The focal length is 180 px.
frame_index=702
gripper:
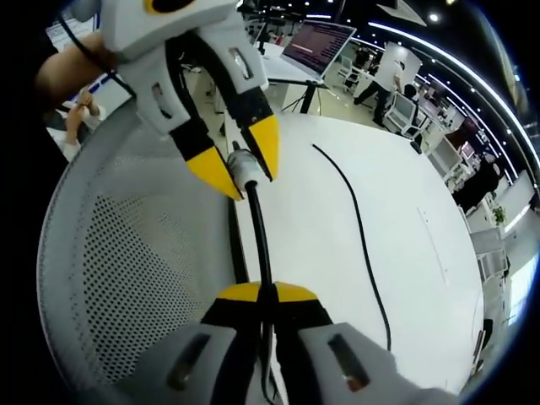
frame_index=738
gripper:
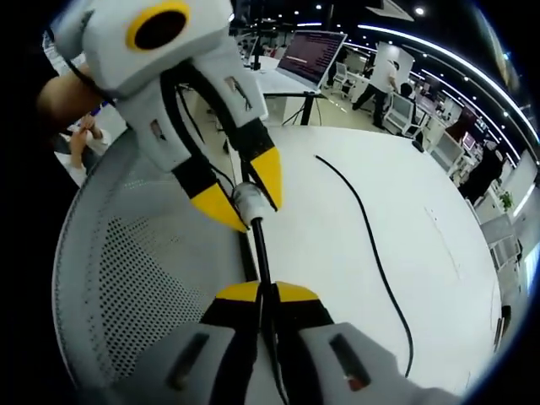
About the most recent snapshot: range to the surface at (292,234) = 32 cm.
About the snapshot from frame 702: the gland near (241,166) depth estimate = 11 cm.
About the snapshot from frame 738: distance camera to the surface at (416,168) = 59 cm.
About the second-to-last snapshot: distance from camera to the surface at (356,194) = 41 cm.
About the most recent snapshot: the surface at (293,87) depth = 49 cm.
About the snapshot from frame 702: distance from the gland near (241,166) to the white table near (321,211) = 27 cm.
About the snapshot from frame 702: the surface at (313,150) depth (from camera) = 47 cm.
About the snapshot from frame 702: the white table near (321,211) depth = 35 cm.
